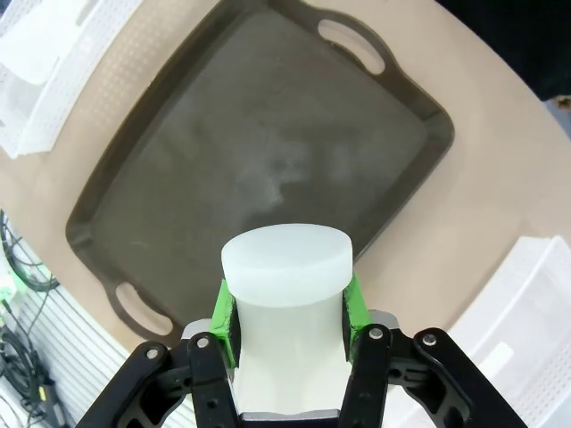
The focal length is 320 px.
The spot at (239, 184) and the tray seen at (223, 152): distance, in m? 0.038 m
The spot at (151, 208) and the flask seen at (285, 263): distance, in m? 0.280 m
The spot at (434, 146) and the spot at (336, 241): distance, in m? 0.228 m
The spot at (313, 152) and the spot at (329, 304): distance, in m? 0.226 m
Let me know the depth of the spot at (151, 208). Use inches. 13.7 in
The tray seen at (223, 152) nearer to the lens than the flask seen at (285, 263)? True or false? False
